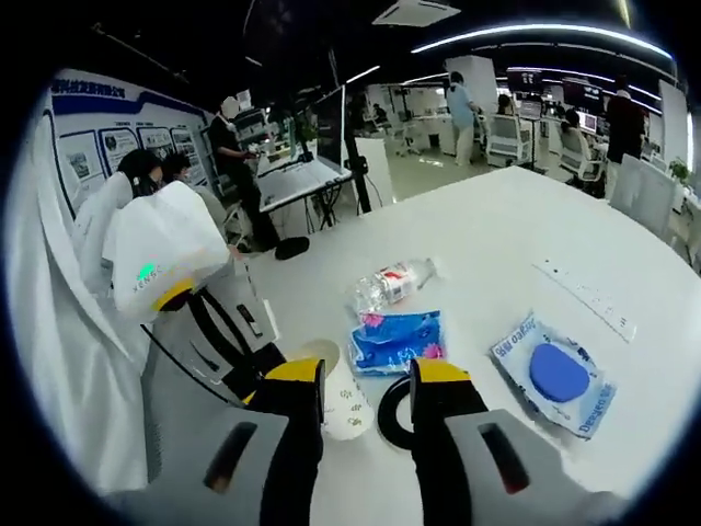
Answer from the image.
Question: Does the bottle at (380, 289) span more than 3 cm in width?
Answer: yep

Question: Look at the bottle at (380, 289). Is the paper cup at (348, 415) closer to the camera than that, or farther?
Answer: closer

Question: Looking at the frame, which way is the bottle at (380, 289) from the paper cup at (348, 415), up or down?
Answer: up

